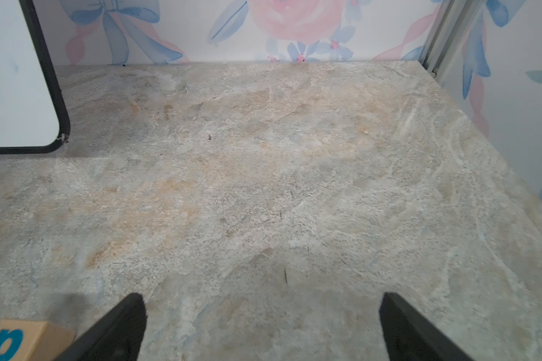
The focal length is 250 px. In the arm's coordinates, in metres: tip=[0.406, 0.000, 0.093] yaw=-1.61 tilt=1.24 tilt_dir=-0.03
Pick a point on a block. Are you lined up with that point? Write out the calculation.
Block: at (24, 345)
Where the gripper would land, going straight down: (268, 351)
Gap right in the picture ≈ -0.130 m
Gap up in the picture ≈ -0.004 m
Picture right, in the arm's axes = (cos(yaw), sin(yaw)) = (cos(-1.61), sin(-1.61)) = (-0.039, -0.999)
Picture up, in the arm's axes = (-sin(yaw), cos(yaw)) = (0.999, -0.039)
Move = gap right * picture right + gap up * picture up = -0.130 * (-0.039, -0.999) + (-0.004) * (0.999, -0.039) = (0.001, 0.130) m
Goal = tip + move = (0.406, 0.000) + (0.001, 0.130) = (0.407, 0.130) m
Length of the move = sqrt(0.001^2 + 0.130^2) = 0.130 m
Lined up (within 0.02 m)? 0.130 >= 0.02, so no
